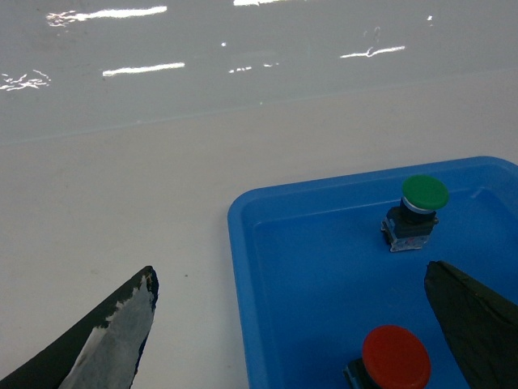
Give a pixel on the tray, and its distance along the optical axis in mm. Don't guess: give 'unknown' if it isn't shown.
[242, 243], 299 mm
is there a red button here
Yes.
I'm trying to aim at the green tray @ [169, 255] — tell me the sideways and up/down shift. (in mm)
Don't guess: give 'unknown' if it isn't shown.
unknown
